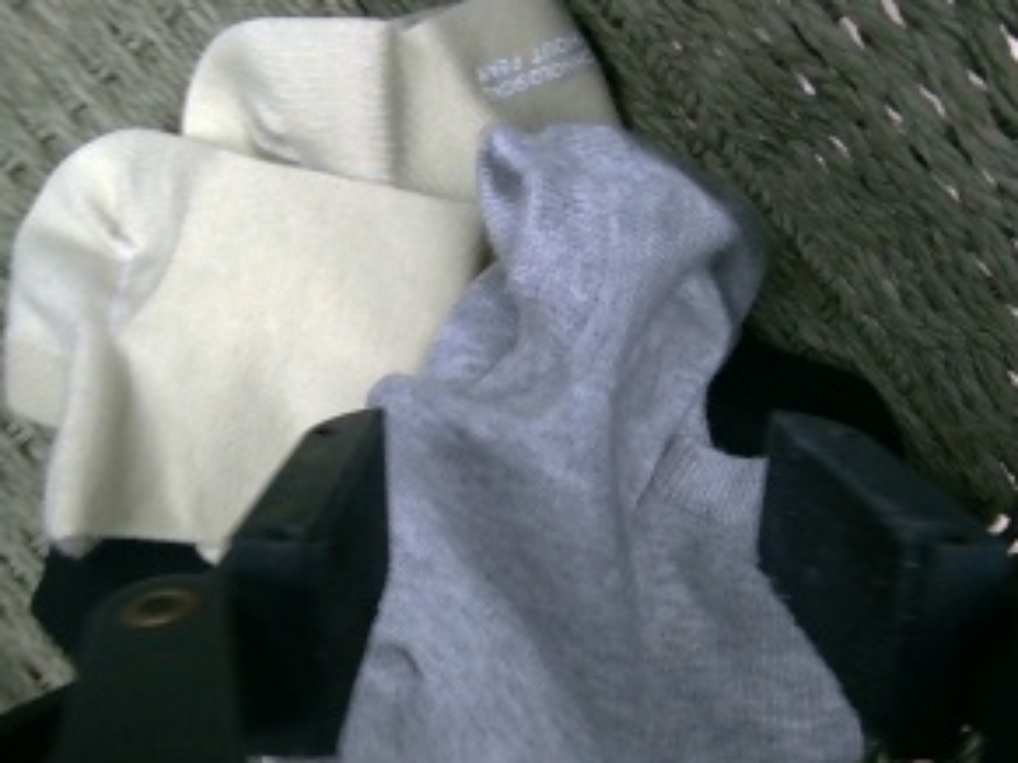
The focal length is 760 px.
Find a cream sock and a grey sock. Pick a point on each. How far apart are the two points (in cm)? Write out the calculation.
Cream sock: at (365, 99), depth: about 14.6 cm
Grey sock: at (599, 691), depth: about 13.3 cm
Offset across the image: about 11.7 cm
Depth offset = 14.6 - 13.3 = 1.3 cm
Straight-line distance = sqrt(offset across the image^2 + depth offset^2) = sqrt(11.7^2 + 1.3^2) = 11.8 cm
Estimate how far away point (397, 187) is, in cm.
14.9
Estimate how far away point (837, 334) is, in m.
0.177
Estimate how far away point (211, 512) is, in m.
0.152
